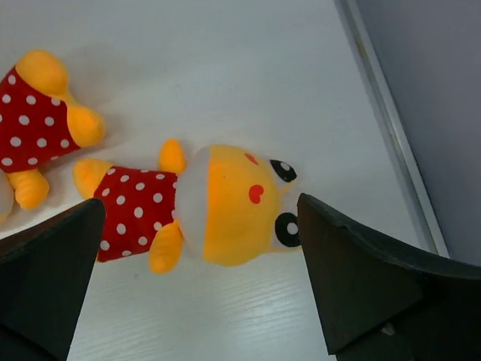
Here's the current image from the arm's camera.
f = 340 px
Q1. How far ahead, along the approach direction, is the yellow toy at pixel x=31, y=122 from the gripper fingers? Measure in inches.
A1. Around 5.1 inches forward.

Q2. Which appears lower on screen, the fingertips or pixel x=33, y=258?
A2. In the frame, pixel x=33, y=258 appears lower than the fingertips.

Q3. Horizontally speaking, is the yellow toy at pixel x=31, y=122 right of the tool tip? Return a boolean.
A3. False

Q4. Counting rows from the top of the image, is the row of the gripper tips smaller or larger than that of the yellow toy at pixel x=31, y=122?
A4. The row number is larger for the gripper tips.

